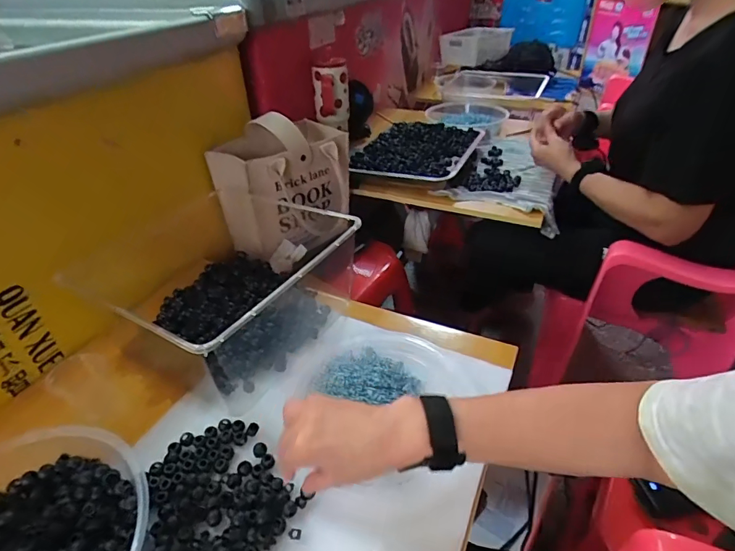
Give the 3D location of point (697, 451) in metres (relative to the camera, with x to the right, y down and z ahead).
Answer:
(0.229, 0.123, 0.303)

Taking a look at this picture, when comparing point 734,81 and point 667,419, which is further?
point 734,81

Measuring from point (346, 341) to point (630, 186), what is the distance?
0.565 meters

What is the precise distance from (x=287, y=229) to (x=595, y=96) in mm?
1353

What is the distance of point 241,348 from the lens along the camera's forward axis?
618 mm

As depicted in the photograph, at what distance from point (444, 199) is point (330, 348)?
435 mm

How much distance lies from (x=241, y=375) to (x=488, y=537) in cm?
50.7

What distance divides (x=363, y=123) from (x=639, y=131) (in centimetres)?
66.2

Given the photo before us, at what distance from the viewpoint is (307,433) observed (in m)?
0.403

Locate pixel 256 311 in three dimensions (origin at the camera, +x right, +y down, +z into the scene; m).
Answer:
(-0.128, 0.041, 0.501)

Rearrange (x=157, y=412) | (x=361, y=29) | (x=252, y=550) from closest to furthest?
(x=252, y=550), (x=157, y=412), (x=361, y=29)

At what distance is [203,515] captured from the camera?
0.460 m

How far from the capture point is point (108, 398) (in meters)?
0.608

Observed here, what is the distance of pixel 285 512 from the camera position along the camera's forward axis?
1.506ft

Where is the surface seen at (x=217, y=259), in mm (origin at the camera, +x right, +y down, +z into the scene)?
(-316, -33, 913)

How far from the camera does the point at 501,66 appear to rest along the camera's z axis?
1.579 m

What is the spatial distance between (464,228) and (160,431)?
900 millimetres

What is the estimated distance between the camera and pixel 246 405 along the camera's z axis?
0.569 meters

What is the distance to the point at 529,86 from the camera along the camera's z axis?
1.289 metres

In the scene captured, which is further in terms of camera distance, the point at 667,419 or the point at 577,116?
the point at 577,116

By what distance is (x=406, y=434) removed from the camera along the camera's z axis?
38.7cm

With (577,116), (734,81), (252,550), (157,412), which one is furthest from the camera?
(577,116)

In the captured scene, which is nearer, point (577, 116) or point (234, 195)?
point (234, 195)
